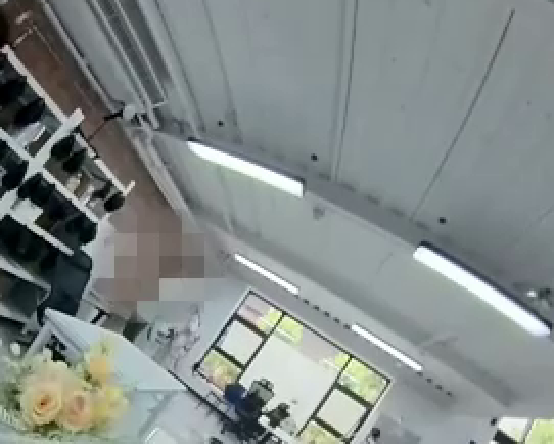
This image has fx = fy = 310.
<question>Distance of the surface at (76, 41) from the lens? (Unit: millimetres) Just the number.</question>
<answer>2481</answer>
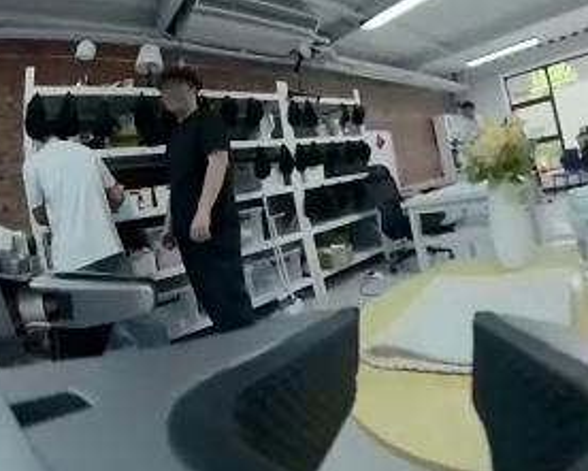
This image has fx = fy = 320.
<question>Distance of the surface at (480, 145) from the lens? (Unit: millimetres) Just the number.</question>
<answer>485</answer>
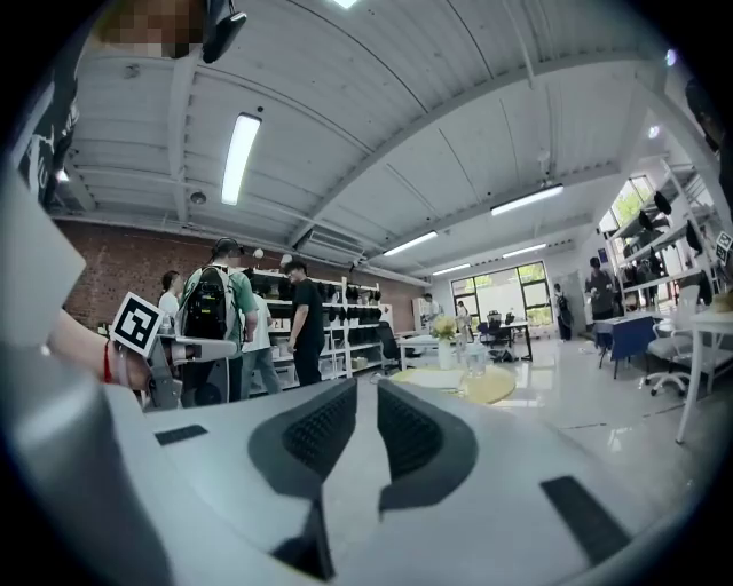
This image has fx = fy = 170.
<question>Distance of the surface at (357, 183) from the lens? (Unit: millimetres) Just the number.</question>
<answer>1942</answer>
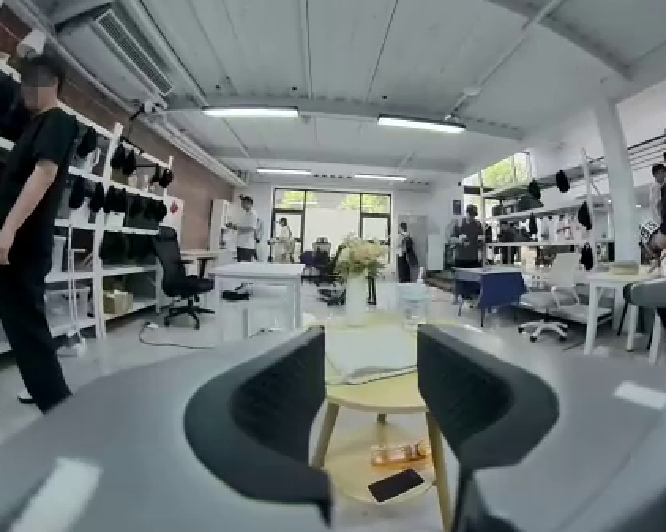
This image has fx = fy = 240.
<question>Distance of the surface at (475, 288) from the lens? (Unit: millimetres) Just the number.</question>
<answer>2843</answer>
